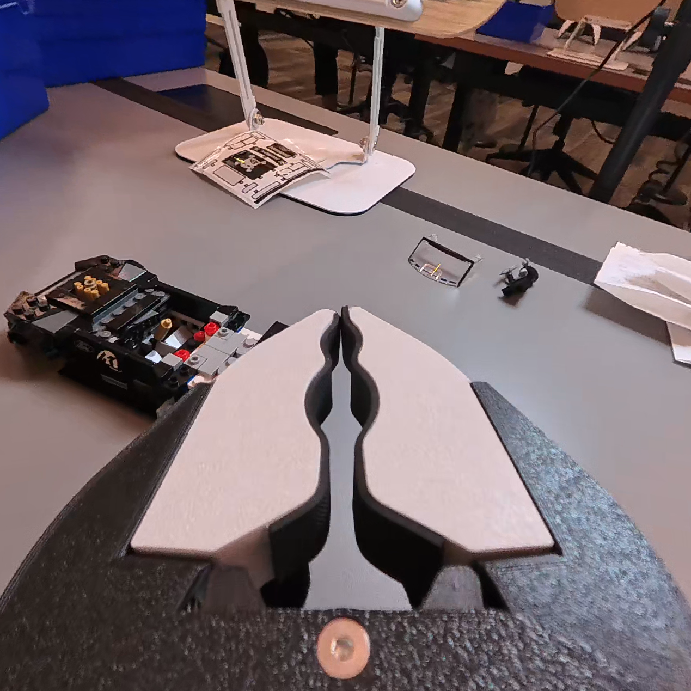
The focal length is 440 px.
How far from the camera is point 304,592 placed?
169mm

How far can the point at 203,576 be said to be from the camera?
0.200 feet

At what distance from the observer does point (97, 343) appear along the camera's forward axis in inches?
8.38

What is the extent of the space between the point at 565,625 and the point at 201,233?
35.0 centimetres

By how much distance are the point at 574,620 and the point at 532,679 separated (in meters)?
0.012

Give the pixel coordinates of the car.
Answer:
[115,327]

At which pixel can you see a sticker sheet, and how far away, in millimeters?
(256, 169), 419 millimeters

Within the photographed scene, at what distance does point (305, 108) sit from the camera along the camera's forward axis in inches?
24.49

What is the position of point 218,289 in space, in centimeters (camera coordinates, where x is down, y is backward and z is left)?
(-3.8, -29.9, 8.7)

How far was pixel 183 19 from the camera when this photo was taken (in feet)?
2.140

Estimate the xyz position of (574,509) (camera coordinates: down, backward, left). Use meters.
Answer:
(0.026, -0.069, -0.036)

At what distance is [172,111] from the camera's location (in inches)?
21.58

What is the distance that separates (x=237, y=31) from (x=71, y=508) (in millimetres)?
478

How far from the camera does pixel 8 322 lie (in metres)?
0.230

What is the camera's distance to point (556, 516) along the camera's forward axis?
6.8 cm

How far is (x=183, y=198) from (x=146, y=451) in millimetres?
361
